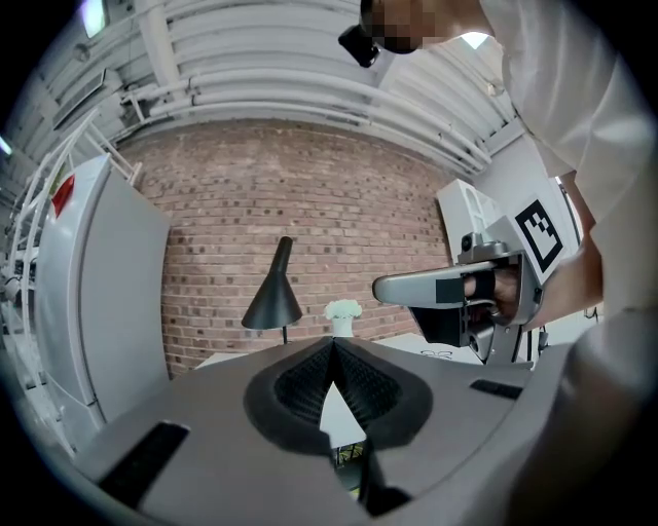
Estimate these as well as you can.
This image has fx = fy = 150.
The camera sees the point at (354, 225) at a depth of 103cm.
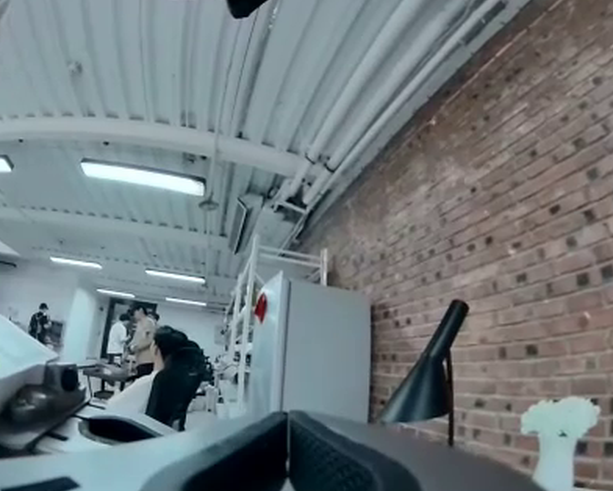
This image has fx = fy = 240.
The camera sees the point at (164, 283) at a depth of 428cm.
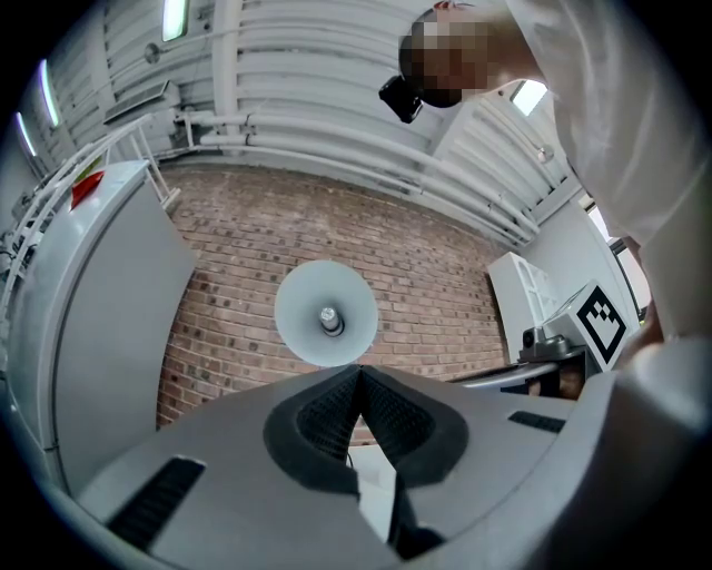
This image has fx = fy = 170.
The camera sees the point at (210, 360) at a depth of 57cm.
